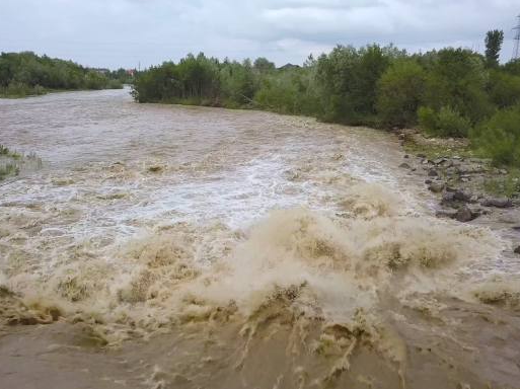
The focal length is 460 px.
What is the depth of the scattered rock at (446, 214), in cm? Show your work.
Edges: (435, 213), (455, 214)
True size ~ 35.4 cm
Size in pixels = sqrt((455 - 435)**2 + (214 - 213)**2) = 20 px
Distance = focal length * true size / size in pixels = 460 * 35.4 / 20 = 814.2 cm
